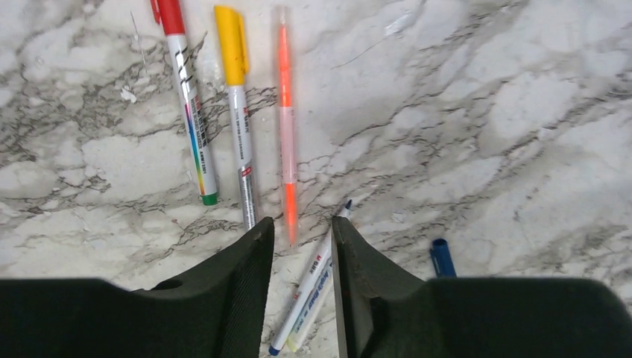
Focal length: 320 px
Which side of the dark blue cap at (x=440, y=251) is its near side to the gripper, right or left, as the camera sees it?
Left

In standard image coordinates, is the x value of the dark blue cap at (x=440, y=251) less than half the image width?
No

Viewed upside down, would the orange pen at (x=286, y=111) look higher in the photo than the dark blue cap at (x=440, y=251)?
No

